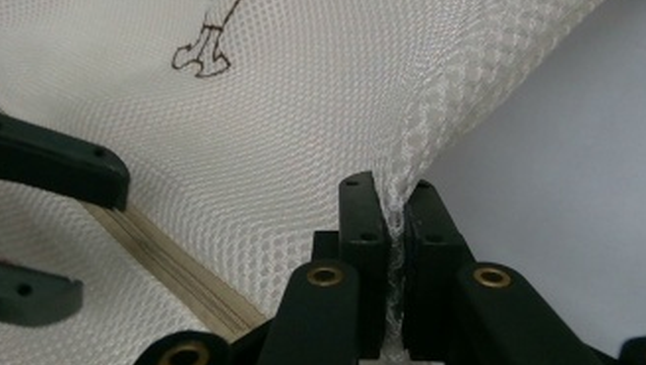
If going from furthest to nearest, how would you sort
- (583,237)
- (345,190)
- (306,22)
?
(306,22) > (583,237) > (345,190)

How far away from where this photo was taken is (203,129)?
208 millimetres

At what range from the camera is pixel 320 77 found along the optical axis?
205mm

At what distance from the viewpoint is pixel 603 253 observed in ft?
0.437

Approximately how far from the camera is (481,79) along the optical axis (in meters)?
0.103

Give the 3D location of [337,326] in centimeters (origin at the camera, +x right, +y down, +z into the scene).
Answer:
(0.2, 2.0, 6.0)

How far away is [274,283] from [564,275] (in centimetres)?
9.3

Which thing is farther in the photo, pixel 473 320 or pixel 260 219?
pixel 260 219

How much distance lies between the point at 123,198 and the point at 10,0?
22.6 centimetres

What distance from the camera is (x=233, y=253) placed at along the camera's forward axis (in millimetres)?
154

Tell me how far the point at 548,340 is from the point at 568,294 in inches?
3.57

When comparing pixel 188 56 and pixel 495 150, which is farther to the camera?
pixel 188 56

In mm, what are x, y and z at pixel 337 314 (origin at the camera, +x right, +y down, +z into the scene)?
(2, 19, 62)

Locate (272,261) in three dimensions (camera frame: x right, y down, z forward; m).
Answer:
(-0.017, 0.027, 0.145)

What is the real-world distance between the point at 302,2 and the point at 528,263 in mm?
160

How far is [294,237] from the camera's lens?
15.4 centimetres

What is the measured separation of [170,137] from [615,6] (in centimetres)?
21.3

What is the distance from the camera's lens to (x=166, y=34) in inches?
9.71

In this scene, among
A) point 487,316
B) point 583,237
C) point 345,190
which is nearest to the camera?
point 487,316

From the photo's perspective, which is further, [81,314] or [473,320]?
[81,314]

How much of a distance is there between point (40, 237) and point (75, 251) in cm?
2.1

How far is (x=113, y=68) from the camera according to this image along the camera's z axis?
0.246m

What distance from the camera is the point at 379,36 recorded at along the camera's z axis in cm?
19.2
